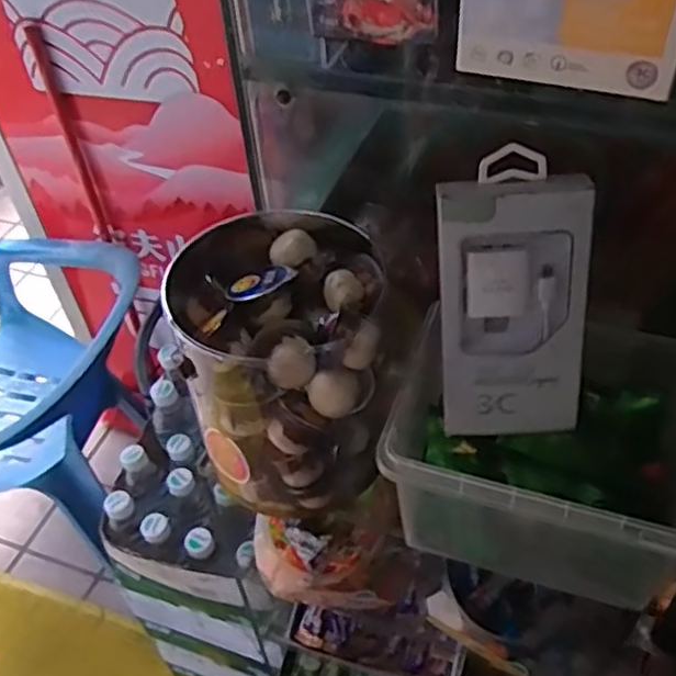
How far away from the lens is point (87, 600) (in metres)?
1.691

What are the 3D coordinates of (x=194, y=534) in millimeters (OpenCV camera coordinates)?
(-174, 239, 895)

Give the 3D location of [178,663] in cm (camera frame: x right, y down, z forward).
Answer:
(-27.1, 55.4, 125.5)

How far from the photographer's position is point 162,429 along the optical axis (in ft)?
3.412

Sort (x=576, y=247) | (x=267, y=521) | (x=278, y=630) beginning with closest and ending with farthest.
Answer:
(x=576, y=247), (x=267, y=521), (x=278, y=630)

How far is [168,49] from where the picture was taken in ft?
3.953

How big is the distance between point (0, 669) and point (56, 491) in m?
0.401

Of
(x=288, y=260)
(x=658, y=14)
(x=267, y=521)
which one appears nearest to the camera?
(x=658, y=14)

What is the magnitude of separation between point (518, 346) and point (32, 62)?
1152 millimetres

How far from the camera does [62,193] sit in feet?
5.091

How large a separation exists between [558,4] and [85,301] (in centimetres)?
169.7

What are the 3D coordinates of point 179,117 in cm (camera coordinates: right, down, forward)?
(-28.2, -39.1, 130.5)

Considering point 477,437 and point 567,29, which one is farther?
point 477,437

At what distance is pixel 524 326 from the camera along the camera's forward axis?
47.7 cm

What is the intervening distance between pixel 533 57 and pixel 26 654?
5.217 ft

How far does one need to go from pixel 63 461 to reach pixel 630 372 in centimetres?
119.5

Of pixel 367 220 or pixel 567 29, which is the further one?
pixel 367 220

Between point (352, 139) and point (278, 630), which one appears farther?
point (278, 630)

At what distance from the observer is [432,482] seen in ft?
1.430

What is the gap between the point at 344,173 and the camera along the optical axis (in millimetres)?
627

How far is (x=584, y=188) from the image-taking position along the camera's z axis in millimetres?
430

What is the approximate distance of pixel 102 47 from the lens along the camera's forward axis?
1272 millimetres

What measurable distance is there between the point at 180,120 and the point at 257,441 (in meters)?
0.937
